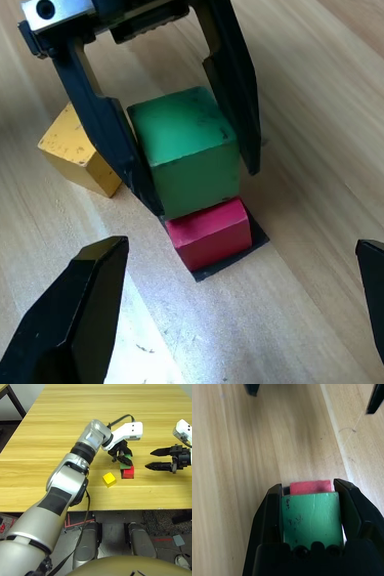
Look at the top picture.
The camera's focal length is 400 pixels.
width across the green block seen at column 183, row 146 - 1.6in
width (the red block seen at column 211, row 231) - 1.6in
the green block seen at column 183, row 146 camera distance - 6.9in
